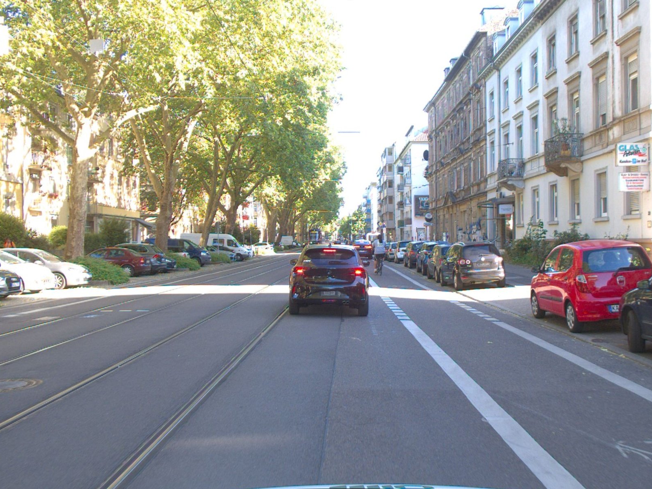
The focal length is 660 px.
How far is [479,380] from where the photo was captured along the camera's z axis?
7.35m

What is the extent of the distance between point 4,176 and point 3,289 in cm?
2702

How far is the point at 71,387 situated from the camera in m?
7.13

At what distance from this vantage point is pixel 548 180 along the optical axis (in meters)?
32.6

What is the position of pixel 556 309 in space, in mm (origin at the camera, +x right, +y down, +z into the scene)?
(4469, 1195, 12663)

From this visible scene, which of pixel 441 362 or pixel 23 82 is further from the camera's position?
pixel 23 82

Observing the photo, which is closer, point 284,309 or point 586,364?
point 586,364

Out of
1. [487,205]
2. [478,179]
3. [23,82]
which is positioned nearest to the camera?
[23,82]

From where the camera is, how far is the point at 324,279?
1321 centimetres

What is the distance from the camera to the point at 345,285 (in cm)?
1326

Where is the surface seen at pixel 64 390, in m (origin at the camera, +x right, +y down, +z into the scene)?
(-2.72, 1.45, 6.96)

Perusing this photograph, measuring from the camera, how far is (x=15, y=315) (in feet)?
49.1

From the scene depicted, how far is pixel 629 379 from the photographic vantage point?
758 cm

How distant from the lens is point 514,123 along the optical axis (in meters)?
38.5

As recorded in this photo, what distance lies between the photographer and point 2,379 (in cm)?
758

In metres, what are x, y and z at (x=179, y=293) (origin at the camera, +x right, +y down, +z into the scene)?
(-4.45, 1.42, 20.27)

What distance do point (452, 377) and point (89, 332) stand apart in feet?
22.9

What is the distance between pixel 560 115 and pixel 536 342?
901 inches

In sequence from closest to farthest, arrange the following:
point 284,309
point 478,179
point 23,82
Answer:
1. point 284,309
2. point 23,82
3. point 478,179

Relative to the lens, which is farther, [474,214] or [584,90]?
[474,214]

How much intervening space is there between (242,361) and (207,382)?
136 cm

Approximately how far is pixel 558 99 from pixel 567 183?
4023mm

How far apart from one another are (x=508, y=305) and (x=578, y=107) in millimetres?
15680
